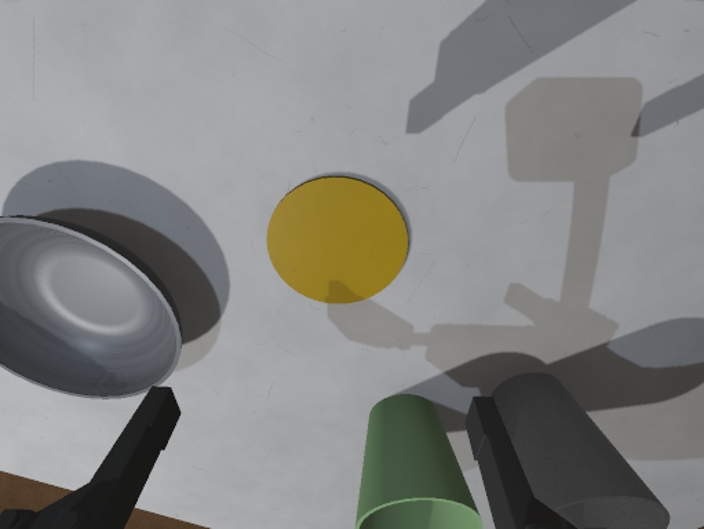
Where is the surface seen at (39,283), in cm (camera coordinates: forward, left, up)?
(25.7, 21.7, -1.3)

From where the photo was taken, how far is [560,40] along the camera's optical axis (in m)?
0.188

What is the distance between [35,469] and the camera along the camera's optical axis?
379mm

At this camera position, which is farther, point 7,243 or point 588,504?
point 588,504

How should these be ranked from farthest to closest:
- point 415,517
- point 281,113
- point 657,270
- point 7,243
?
point 415,517, point 657,270, point 7,243, point 281,113

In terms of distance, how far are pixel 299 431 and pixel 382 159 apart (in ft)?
0.867

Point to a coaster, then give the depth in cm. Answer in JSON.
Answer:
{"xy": [336, 240], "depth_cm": 23.9}

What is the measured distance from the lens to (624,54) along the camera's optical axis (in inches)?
7.53

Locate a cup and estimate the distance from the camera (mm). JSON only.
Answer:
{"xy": [411, 473], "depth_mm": 246}

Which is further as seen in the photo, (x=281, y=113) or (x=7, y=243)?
(x=7, y=243)

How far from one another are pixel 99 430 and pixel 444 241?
14.27 inches

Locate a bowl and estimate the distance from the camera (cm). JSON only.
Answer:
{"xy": [58, 306], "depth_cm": 26.7}

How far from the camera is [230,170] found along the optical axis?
22.1 cm

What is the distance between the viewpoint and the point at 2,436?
351mm

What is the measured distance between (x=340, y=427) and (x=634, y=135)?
31.2cm

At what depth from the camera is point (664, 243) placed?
0.800 ft

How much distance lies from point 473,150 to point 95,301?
0.274 m

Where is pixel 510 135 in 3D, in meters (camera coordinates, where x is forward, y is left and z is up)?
(0.211, -0.089, 0.072)

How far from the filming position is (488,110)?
0.205 metres

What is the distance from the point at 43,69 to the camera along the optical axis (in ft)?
0.643
